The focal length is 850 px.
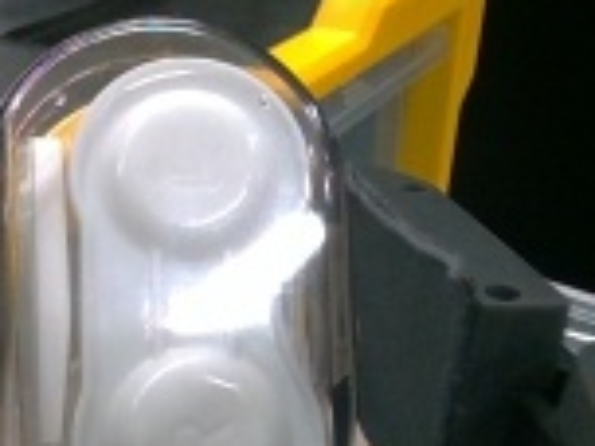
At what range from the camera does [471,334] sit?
8.7 cm

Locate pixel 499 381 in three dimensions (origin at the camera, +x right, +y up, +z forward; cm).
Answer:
(1.9, -1.6, 8.8)

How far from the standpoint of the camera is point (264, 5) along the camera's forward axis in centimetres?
23.3

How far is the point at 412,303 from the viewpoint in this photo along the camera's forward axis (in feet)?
0.31

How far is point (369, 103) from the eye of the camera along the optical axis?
9.17 inches

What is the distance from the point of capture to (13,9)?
22.8 centimetres

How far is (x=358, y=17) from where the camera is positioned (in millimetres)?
223

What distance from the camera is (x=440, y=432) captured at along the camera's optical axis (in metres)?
0.09

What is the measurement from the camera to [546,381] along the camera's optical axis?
8.9 centimetres

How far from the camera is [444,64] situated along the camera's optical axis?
275mm
